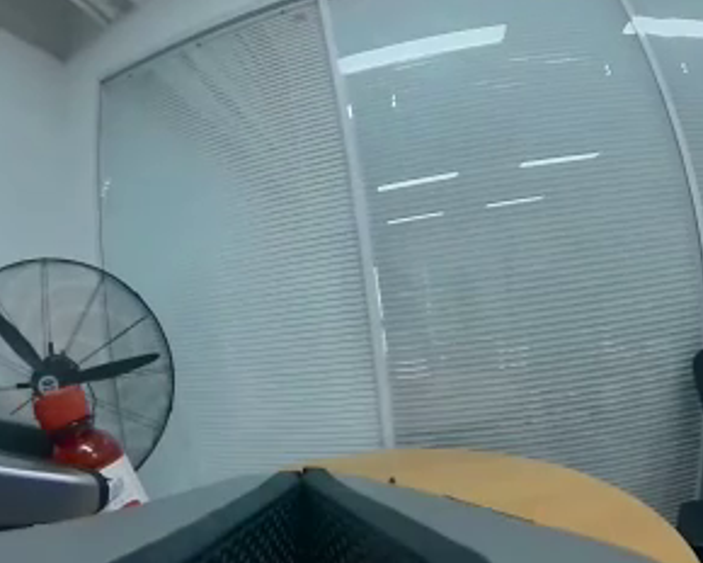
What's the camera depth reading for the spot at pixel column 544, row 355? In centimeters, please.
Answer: 103.3 centimetres.
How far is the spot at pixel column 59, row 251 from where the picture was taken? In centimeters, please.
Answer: 122.2 centimetres.
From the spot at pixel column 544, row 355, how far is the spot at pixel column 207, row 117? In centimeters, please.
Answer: 140.6 centimetres.
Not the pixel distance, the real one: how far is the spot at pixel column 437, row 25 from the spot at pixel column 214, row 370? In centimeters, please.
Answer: 142.8 centimetres.
